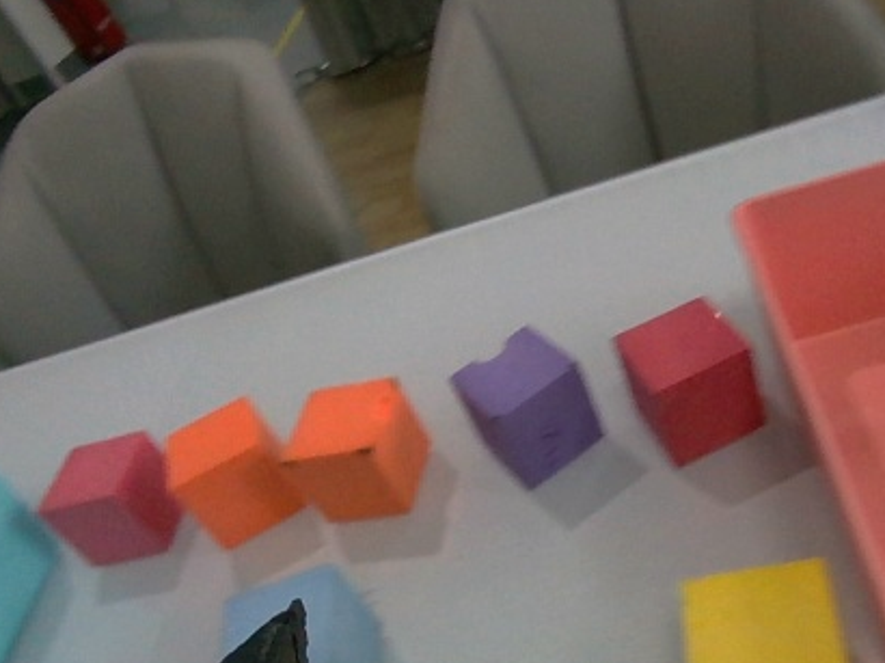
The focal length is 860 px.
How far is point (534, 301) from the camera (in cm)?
66.5
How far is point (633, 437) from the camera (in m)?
0.53
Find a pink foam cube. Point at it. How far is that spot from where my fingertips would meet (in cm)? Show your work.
Where the fingertips would meet: pixel (626, 622), depth ≈ 10.0 cm
Pink foam cube: pixel (109, 504), depth ≈ 54.7 cm
Forward = object depth − fingertip depth = 54.7 − 10.0 = 44.7 cm
Right of the fingertips ≈ -29.6 cm
Down from the fingertips ≈ 2.5 cm
Straight-line distance = √(forward² + right² + down²) = √(44.7² + (-29.6)² + 2.5²) = 53.7 cm
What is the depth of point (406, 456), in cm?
54.1
